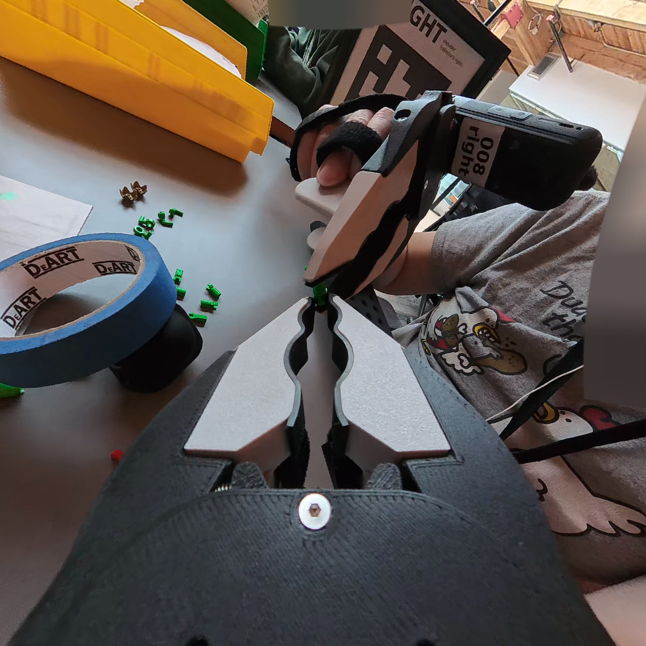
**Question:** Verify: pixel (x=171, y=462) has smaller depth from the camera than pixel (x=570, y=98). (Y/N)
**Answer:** Y

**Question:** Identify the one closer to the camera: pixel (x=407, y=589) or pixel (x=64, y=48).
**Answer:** pixel (x=407, y=589)

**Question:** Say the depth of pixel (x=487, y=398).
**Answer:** 12.0 in

